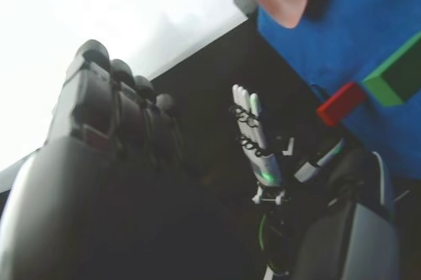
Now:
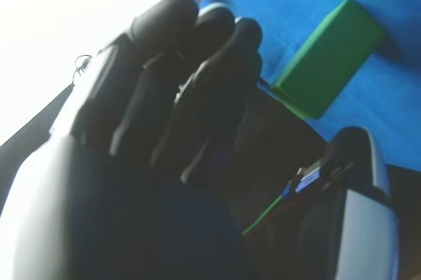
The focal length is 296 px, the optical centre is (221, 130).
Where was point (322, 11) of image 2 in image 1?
[410, 31]
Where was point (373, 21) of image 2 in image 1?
out of view
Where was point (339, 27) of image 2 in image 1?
out of view
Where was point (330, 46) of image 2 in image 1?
[417, 54]
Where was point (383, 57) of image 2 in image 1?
out of view
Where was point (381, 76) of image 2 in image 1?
out of view
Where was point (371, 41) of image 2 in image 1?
out of view
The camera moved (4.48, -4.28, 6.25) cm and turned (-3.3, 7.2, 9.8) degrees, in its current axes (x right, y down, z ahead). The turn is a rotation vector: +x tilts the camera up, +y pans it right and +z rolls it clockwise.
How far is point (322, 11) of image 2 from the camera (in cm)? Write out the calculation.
Same point in image 1: (410, 31)
Lens distortion: too large to triangulate
Estimated depth ~ 17.1 cm
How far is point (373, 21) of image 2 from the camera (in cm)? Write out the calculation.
Same point in image 1: out of view, so can't triangulate
Estimated depth ~ 14.8 cm
